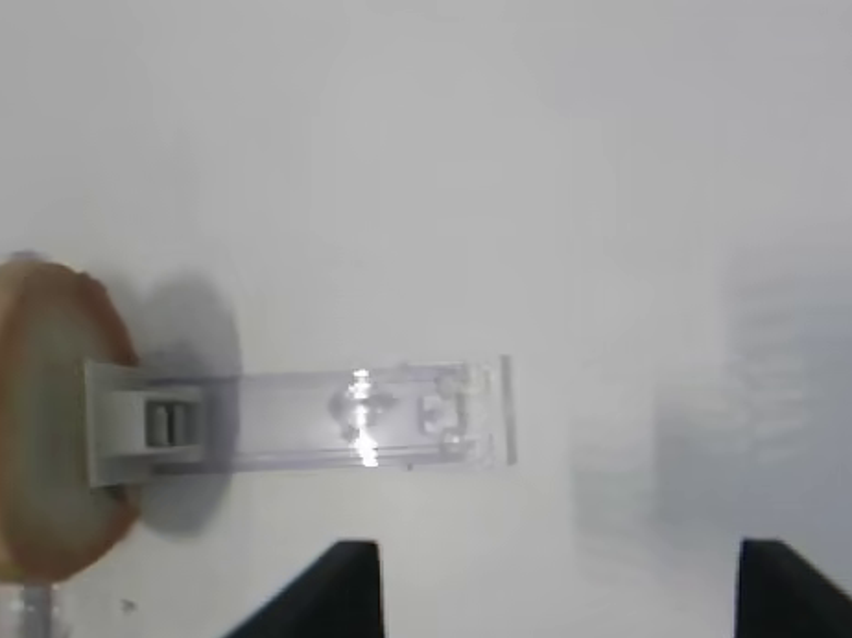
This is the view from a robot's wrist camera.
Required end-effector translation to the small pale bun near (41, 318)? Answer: left: 13.9 cm; up: 0.2 cm; forward: 13.4 cm
